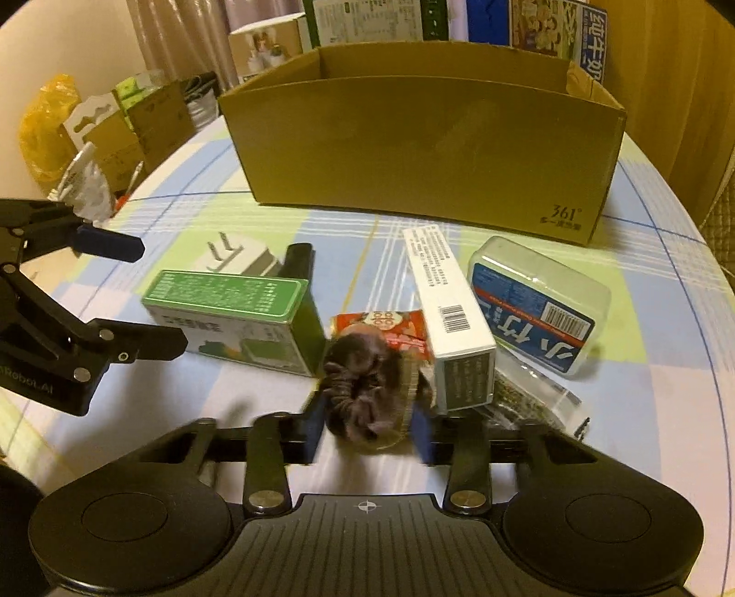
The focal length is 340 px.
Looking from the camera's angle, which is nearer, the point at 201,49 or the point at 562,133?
the point at 562,133

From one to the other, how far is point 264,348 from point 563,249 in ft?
0.822

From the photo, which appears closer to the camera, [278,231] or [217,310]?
[217,310]

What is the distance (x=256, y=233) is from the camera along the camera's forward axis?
12.51 inches

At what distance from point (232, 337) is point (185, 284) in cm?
4.8

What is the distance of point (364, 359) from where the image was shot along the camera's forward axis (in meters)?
0.152

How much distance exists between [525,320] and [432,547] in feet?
0.534

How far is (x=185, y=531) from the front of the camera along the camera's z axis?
0.144 ft

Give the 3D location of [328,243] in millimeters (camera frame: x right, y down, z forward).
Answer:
(-32, -64, 294)

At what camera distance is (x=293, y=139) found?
26.8cm

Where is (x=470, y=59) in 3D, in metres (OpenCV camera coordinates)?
(0.128, -0.315, 0.319)

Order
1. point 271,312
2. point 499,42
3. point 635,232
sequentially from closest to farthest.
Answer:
point 271,312, point 635,232, point 499,42

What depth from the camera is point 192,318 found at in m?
0.190

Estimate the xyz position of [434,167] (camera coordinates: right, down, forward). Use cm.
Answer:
(5.4, -11.9, 25.2)

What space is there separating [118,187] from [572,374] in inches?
56.16

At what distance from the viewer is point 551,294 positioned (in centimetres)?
16.4

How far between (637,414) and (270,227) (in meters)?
0.345

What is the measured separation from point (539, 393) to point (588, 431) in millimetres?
50

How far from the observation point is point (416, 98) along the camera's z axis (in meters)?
0.207

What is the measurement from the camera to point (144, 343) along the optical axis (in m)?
0.137

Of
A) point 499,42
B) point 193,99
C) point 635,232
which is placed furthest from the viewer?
point 193,99

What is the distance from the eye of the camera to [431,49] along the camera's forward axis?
0.326m

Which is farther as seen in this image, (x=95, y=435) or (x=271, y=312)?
(x=95, y=435)
